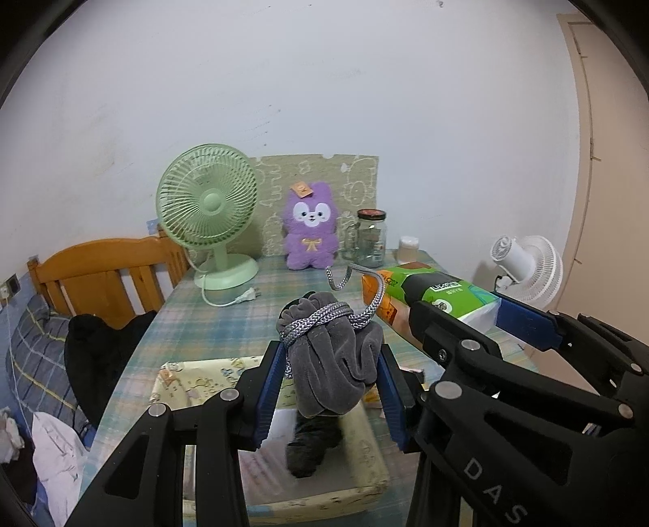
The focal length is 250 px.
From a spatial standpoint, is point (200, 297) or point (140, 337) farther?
point (140, 337)

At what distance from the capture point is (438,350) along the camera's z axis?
3.46 inches

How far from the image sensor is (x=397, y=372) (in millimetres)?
89

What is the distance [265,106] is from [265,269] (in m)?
0.433

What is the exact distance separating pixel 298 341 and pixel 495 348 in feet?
0.270

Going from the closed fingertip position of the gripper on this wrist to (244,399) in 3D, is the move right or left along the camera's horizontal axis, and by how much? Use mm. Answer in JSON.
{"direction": "left", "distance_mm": 28}

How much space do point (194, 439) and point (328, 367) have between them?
0.206ft

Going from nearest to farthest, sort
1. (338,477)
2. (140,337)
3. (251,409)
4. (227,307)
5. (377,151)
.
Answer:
1. (251,409)
2. (338,477)
3. (227,307)
4. (377,151)
5. (140,337)

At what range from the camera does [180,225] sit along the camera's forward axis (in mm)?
414

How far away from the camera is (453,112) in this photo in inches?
21.84

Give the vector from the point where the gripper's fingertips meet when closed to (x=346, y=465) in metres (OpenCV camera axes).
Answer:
(0.021, 0.159, 0.084)

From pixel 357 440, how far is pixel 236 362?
0.454ft

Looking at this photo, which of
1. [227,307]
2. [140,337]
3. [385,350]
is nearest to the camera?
[385,350]

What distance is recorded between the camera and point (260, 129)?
0.536m

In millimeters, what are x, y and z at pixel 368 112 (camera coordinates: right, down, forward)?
(108, -454, 547)

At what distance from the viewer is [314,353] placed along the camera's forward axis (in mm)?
109

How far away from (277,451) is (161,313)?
0.401 metres

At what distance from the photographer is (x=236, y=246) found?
26.80 inches

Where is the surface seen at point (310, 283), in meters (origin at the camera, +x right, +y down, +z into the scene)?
(-0.039, 0.001, 0.567)

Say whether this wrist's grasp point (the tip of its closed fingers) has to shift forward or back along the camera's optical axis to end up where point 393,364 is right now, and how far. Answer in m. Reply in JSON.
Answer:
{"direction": "back", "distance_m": 0.034}

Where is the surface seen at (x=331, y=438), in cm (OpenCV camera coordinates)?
(0.4, 15.2, 21.1)

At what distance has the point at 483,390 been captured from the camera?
0.061m

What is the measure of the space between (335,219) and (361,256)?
11.7cm

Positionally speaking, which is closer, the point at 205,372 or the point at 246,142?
the point at 205,372

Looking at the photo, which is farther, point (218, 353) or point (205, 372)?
point (218, 353)

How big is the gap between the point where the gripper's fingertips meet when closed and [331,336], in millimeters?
20

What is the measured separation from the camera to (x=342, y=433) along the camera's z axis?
0.216 m
